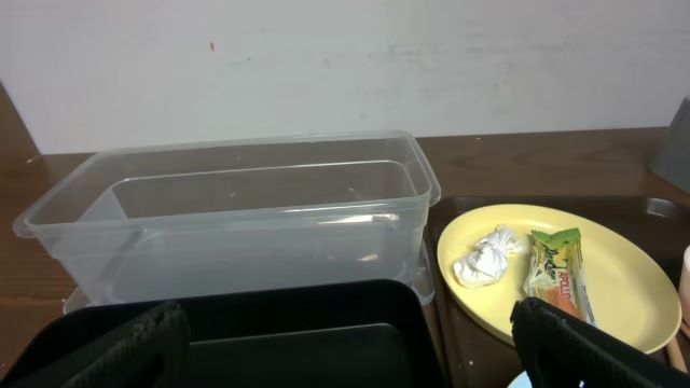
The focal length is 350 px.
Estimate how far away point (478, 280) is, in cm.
30.3
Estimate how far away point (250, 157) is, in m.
0.37
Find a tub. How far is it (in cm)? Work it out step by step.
Pixel: (238, 216)
Edge pixels: (18, 233), (433, 204)
Apparent size = sqrt((433 - 18)^2 + (233 - 204)^2) = 416 px
Real size: about 30.0 cm
Depth = focal length * real size / apparent size = 350 * 30.0 / 416 = 25.2 cm
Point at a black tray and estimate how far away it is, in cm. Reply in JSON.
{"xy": [291, 334], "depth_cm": 27.8}
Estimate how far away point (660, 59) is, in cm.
54.8
